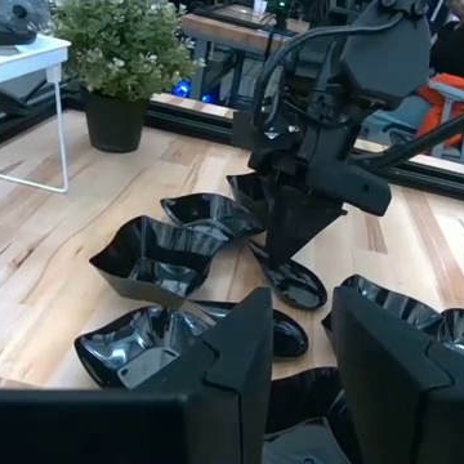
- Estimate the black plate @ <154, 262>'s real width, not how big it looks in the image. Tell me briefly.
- The width across the black plate @ <154, 262> works out to 9.1 centimetres.
